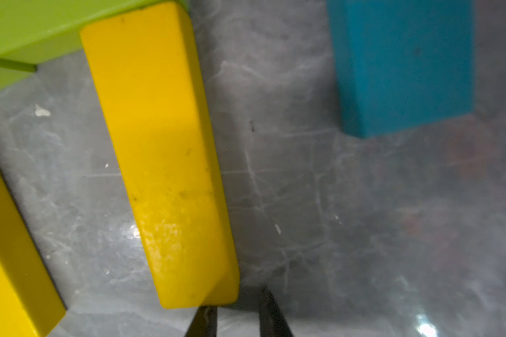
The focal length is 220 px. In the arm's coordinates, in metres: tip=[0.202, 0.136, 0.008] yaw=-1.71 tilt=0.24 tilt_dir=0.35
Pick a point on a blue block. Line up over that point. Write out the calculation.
Blue block: pixel (402, 59)
Where the gripper would land: (231, 298)
Gap right in the picture ≈ 0.044 m
Gap up in the picture ≈ 0.086 m
Picture right, in the arm's axes = (cos(yaw), sin(yaw)) = (cos(-1.71), sin(-1.71)) = (-0.139, -0.990)
Picture up, in the arm's axes = (-sin(yaw), cos(yaw)) = (0.990, -0.139)
Move = gap right · picture right + gap up · picture up = 0.044 · (-0.139, -0.990) + 0.086 · (0.990, -0.139) = (0.079, -0.056) m
Target = tip + move = (0.202, 0.136) + (0.079, -0.056) = (0.281, 0.080) m
Length of the move = √(0.079² + (-0.056)²) = 0.097 m
Already lined up (within 0.02 m)? 0.097 ≥ 0.02, so no
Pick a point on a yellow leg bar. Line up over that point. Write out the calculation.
Yellow leg bar: pixel (158, 162)
Where the gripper would land: (231, 298)
Gap right in the picture ≈ -0.022 m
Gap up in the picture ≈ 0.058 m
Picture right, in the arm's axes = (cos(yaw), sin(yaw)) = (cos(-1.71), sin(-1.71)) = (-0.139, -0.990)
Picture up, in the arm's axes = (-sin(yaw), cos(yaw)) = (0.990, -0.139)
Move = gap right · picture right + gap up · picture up = -0.022 · (-0.139, -0.990) + 0.058 · (0.990, -0.139) = (0.060, 0.014) m
Target = tip + move = (0.202, 0.136) + (0.060, 0.014) = (0.262, 0.150) m
Length of the move = √(0.060² + 0.014²) = 0.062 m
Already lined up (within 0.02 m)? 0.062 ≥ 0.02, so no
